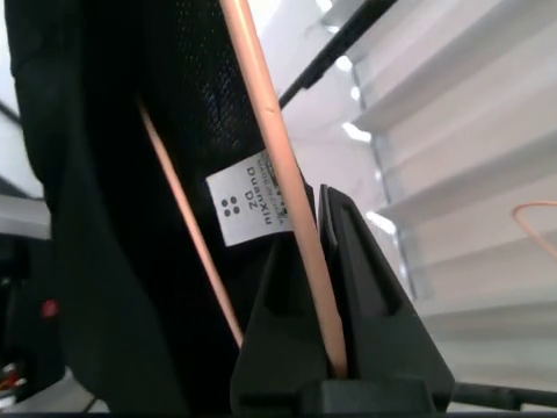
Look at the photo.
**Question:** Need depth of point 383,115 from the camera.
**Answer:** approx. 1509 mm

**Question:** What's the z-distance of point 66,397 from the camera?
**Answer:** approx. 685 mm

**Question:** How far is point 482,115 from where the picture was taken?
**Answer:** approx. 1197 mm

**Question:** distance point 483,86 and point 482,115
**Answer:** approx. 92 mm

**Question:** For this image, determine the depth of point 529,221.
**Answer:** approx. 1090 mm

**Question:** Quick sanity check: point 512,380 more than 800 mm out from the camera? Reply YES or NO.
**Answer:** YES

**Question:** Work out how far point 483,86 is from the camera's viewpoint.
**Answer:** approx. 1190 mm

